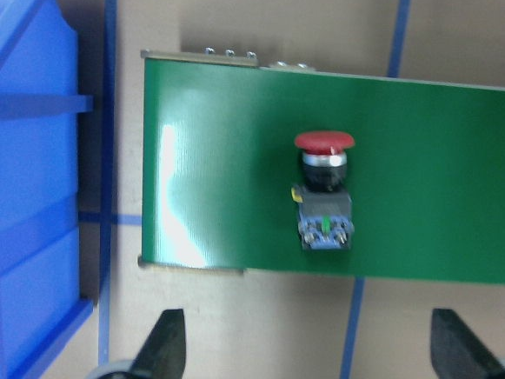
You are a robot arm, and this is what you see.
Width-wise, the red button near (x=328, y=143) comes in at 0.6 inches.
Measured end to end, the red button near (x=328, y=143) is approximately 1.7 inches.
